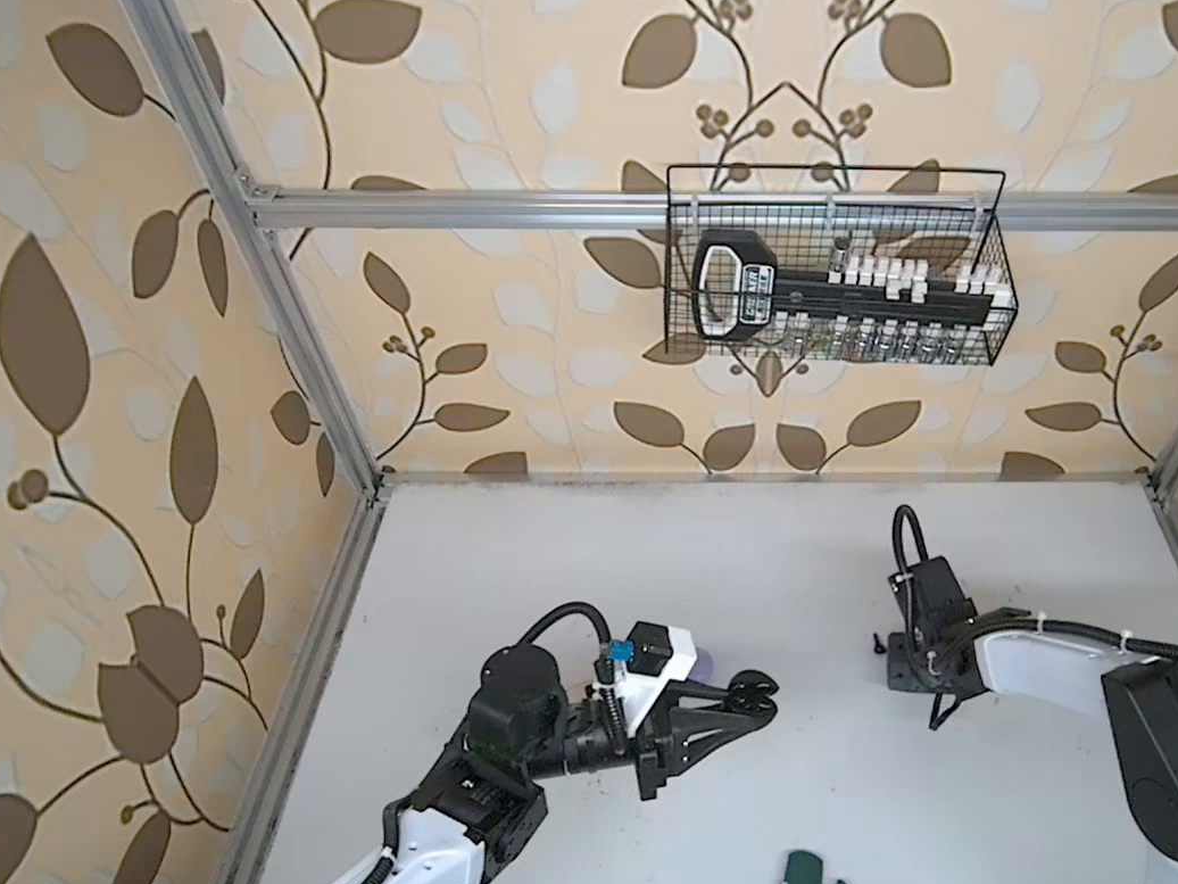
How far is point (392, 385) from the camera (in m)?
1.139
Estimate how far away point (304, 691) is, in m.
1.060
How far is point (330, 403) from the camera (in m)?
1.139
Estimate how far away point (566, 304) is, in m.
1.037
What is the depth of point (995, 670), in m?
0.716
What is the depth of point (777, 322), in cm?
88.0
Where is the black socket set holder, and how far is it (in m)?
(743, 288), 0.847 m
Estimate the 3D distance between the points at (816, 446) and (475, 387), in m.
0.487
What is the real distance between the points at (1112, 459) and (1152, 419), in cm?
8.1
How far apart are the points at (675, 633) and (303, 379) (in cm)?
75.3
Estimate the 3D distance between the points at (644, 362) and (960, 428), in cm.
45.9
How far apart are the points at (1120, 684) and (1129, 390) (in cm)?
73.2
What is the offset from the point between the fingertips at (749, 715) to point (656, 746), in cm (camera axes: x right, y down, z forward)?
-7.4, 1.3, -6.3
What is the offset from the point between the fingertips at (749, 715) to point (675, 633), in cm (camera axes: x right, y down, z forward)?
-5.9, -7.5, -7.6
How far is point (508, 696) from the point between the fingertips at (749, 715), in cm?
21.1
